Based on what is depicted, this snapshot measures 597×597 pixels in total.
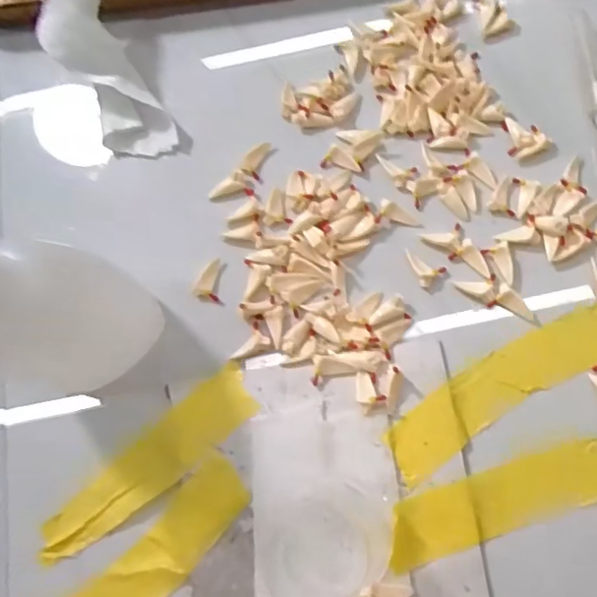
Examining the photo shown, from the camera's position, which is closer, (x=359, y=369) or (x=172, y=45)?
(x=359, y=369)

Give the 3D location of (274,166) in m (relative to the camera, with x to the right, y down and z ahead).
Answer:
(-0.008, -0.052, 0.228)

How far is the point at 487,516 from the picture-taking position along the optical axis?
7.11 inches

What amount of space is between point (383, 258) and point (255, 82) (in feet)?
0.410

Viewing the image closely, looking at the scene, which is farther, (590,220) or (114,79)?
(114,79)

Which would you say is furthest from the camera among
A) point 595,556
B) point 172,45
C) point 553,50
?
point 172,45

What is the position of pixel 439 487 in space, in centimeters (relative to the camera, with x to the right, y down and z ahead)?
(4.6, 6.1, 18.4)

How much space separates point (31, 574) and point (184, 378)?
0.077 metres

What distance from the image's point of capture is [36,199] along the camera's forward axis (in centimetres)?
25.8

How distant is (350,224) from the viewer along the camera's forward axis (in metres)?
0.214

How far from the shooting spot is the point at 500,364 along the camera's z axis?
0.194m

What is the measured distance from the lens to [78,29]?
22.7 centimetres

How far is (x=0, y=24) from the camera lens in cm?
26.7

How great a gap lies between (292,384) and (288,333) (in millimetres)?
18

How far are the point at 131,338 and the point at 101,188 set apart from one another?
99 mm

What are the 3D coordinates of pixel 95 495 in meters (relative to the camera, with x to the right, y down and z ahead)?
(-0.067, 0.066, 0.209)

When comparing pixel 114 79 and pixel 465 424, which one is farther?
pixel 114 79

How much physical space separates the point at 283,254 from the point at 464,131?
8.4 centimetres

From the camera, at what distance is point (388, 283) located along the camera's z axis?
0.208 meters

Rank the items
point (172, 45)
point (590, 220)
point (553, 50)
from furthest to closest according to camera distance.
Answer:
point (172, 45) > point (553, 50) > point (590, 220)

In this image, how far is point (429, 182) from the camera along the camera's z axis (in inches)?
8.24

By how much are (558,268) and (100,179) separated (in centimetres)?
20.2

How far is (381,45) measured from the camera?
0.231 meters
